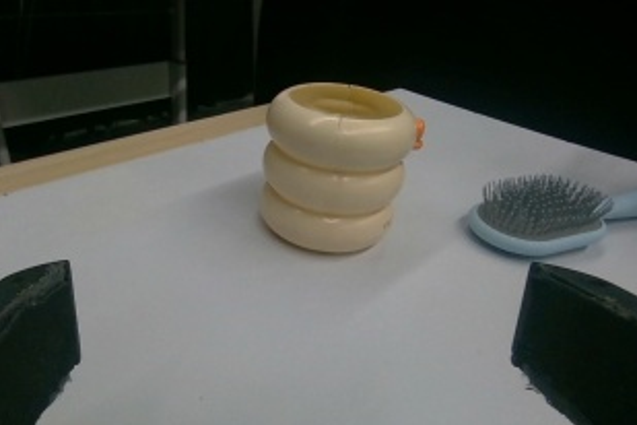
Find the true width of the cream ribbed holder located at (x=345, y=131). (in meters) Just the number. 0.10
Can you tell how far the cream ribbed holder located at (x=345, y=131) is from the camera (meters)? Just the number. 0.27
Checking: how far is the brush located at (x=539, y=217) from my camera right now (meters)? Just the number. 0.35
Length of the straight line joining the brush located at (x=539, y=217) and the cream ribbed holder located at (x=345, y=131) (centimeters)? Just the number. 19
